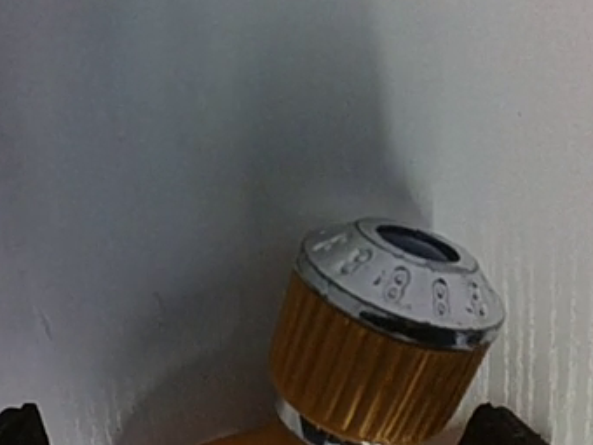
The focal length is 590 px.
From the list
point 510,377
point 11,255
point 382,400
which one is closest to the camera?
point 382,400

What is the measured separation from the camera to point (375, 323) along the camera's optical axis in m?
0.090

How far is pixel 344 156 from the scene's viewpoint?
0.396 feet

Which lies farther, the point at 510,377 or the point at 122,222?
the point at 510,377

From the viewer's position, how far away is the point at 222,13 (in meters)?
0.111

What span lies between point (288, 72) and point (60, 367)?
3.14 inches

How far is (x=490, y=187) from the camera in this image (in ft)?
0.418

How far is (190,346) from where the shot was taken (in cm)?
12.4

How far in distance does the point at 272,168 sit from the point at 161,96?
0.087 ft

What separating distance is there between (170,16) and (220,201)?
3.8cm

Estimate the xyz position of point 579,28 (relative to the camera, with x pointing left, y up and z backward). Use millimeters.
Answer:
(-67, 43, -124)

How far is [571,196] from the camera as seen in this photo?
0.431 ft

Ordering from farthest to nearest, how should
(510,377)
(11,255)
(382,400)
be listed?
(510,377), (11,255), (382,400)

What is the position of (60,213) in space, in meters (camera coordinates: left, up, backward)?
(0.048, 0.001, -0.114)

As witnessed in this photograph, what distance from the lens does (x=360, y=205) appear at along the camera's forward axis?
4.85 inches

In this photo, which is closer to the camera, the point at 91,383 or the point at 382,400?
the point at 382,400

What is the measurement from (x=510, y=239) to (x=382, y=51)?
0.052 metres

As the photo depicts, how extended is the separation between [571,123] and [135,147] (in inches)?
3.84

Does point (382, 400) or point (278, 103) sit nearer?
point (382, 400)

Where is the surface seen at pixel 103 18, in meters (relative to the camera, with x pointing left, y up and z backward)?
(0.038, 0.040, -0.108)

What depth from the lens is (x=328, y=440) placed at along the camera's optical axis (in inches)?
3.96

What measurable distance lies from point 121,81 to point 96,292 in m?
0.044

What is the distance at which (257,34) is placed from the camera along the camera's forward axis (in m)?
0.113
